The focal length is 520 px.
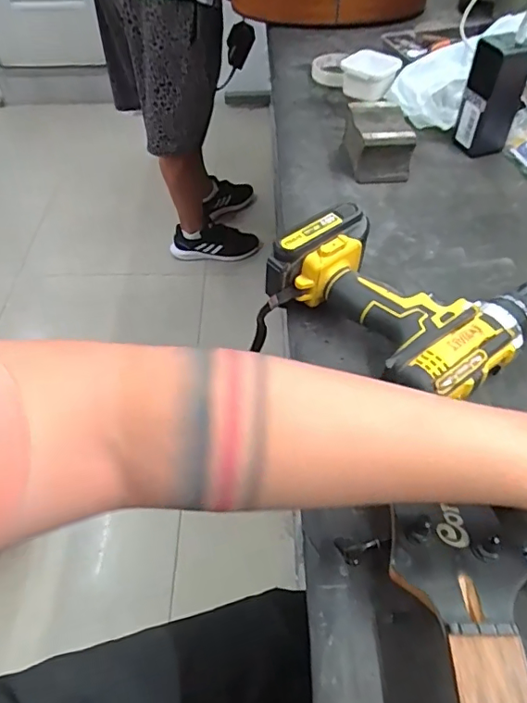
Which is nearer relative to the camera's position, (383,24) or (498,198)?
(498,198)

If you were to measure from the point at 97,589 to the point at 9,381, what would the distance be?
916mm

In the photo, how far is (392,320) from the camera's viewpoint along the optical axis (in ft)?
1.463

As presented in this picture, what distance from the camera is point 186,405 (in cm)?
26.6

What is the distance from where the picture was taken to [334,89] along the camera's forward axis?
813mm

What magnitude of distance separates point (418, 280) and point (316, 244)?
134 millimetres

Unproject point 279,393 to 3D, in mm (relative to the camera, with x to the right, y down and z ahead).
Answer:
(8, 22, 274)

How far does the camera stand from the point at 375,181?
2.137ft

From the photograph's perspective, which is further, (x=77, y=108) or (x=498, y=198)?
(x=77, y=108)

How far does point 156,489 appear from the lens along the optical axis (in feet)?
0.916

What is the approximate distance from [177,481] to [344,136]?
22.23 inches

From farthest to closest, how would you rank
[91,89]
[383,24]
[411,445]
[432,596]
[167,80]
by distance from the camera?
[91,89] > [167,80] > [383,24] > [432,596] > [411,445]

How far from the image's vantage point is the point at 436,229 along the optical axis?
595mm

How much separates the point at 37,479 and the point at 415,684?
0.247m

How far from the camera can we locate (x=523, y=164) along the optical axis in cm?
66.3

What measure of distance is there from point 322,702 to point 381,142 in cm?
55.8

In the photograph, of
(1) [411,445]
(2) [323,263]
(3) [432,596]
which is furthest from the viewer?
(2) [323,263]

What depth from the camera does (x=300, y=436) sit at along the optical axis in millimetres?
268

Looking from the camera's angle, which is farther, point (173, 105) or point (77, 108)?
point (77, 108)

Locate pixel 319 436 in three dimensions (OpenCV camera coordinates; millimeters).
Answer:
(29, 44, 270)

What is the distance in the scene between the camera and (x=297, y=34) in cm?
103.1

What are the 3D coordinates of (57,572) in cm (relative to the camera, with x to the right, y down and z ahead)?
(-40.0, 43.1, 100.5)

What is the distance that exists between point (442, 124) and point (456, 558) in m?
0.612
